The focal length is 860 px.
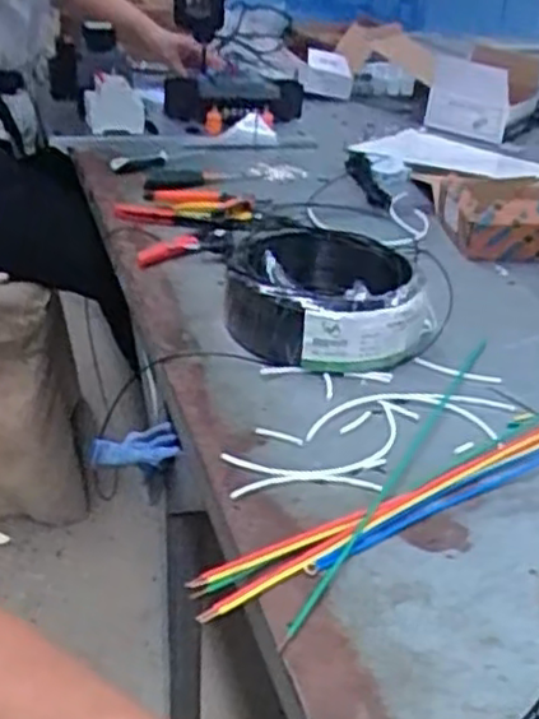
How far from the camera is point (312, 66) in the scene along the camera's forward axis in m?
1.534

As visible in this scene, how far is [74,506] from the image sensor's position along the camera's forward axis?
1.423 metres

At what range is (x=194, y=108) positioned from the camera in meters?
1.374

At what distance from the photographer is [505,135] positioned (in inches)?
56.84

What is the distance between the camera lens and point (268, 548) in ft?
1.916

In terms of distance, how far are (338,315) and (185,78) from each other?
841 millimetres

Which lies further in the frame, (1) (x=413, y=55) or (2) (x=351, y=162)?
(1) (x=413, y=55)

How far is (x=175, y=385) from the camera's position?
756mm

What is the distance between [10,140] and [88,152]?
0.440 ft

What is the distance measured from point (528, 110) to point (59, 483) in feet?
3.429

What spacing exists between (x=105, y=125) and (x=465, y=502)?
2.749 feet

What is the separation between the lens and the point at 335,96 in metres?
1.550

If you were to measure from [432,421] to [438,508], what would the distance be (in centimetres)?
11.9

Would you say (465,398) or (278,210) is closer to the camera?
(465,398)

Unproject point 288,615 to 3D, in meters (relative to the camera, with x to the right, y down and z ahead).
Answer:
(0.012, 0.162, 0.538)

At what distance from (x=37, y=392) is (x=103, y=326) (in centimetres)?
20.4

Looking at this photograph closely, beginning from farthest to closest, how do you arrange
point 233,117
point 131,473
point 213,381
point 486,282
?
point 131,473 → point 233,117 → point 486,282 → point 213,381

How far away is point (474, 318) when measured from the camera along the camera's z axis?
100.1cm

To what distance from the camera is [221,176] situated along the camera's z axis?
1.174 meters

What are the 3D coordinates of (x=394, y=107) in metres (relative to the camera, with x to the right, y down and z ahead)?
(0.218, -0.435, 1.518)

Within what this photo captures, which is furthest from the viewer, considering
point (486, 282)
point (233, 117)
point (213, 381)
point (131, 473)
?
point (131, 473)

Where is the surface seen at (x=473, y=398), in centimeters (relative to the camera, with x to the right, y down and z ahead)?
(18.5, 3.5, 77.1)

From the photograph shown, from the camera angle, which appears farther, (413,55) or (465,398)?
(413,55)
